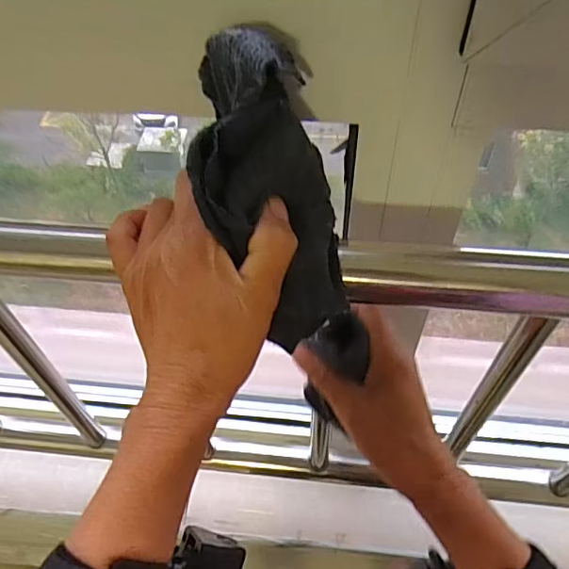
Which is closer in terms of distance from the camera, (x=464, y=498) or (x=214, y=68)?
(x=214, y=68)

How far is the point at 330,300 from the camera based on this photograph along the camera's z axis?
0.283 m

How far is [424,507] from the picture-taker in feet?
1.057

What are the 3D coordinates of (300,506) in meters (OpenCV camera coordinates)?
(0.021, 0.282, 0.670)

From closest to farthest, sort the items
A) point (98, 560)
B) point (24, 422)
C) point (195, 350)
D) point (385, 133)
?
point (98, 560) < point (195, 350) < point (385, 133) < point (24, 422)

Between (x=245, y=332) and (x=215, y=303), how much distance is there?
20mm

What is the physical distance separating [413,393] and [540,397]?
54.6cm

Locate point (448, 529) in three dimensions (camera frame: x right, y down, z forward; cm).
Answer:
(9.9, 14.7, 31.7)

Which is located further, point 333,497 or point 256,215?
point 333,497

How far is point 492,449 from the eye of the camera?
2.259ft

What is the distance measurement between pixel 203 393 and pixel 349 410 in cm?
11.9

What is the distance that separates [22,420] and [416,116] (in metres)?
0.589

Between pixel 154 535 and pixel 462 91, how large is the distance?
10.37 inches

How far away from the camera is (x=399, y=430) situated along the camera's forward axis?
0.328 m

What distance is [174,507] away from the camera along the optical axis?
24.3cm

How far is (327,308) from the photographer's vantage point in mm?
283

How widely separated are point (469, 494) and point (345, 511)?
37.5 cm

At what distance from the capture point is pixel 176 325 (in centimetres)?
25.9

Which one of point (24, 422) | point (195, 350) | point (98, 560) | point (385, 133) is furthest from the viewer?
point (24, 422)

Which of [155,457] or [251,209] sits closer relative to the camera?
[155,457]

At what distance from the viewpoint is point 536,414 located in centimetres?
78.4

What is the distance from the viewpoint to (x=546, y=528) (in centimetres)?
65.6

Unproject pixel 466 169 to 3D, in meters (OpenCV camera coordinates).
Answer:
(0.110, -0.070, 0.319)
